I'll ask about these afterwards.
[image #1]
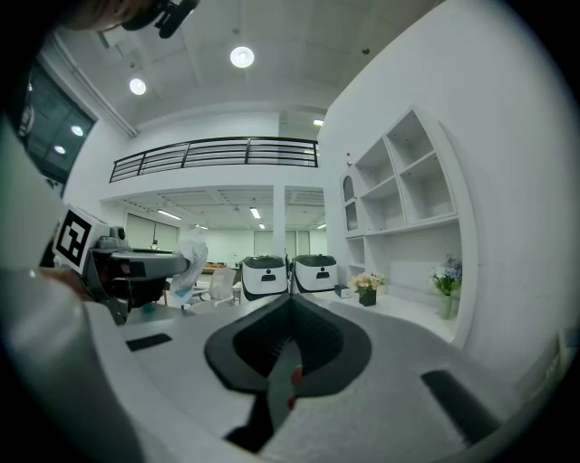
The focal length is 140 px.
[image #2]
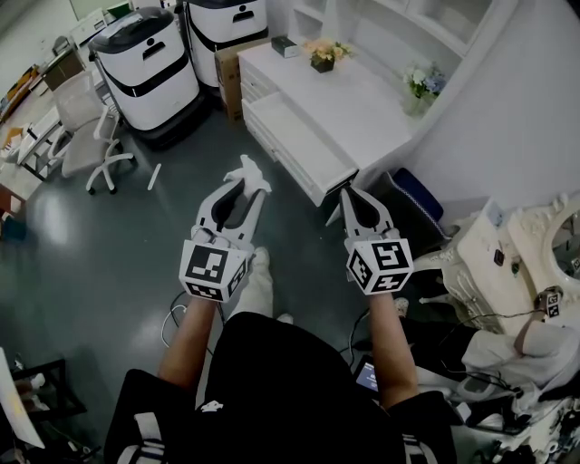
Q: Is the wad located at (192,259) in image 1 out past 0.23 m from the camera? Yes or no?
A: no
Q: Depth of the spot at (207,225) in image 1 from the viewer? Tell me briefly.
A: The camera is 5.43 m from the spot at (207,225) in image 1.
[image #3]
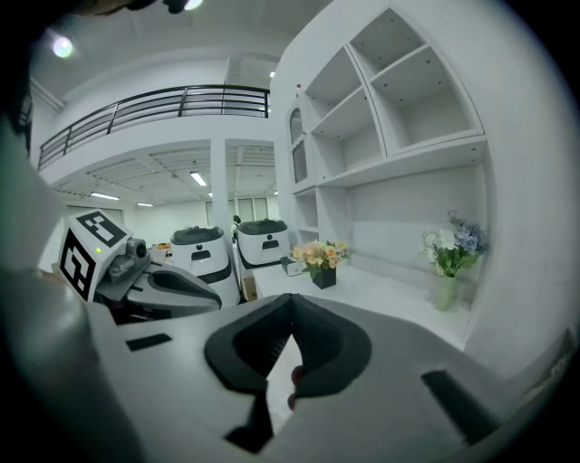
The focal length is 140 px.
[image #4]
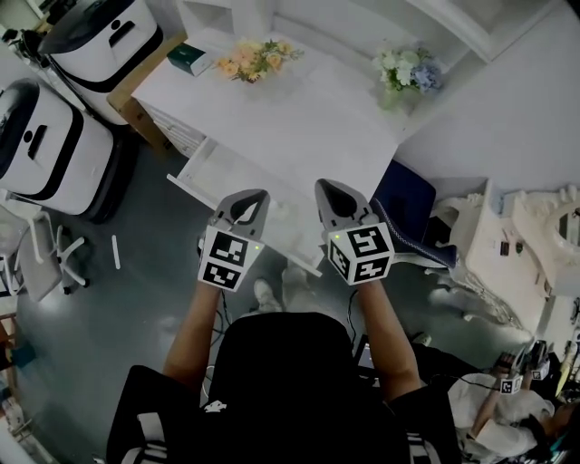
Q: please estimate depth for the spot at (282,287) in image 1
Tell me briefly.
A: It's about 1.56 m away.
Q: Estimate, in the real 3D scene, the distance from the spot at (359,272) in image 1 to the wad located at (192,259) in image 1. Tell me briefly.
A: Straight line: 1.39 m.
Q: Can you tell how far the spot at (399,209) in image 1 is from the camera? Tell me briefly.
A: Roughly 0.92 m from the viewpoint.
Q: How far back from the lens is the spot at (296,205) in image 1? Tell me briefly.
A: Approximately 4.25 m.
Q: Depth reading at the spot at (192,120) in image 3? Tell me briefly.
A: I'd say 1.55 m.
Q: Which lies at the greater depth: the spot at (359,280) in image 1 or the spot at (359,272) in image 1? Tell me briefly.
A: The spot at (359,272) in image 1 lies farther out.
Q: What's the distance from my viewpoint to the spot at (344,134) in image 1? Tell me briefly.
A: It's roughly 1.68 m from the lens.
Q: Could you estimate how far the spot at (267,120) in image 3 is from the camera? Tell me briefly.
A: Maybe 2.02 m.
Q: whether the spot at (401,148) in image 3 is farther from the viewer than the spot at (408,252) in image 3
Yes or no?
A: no
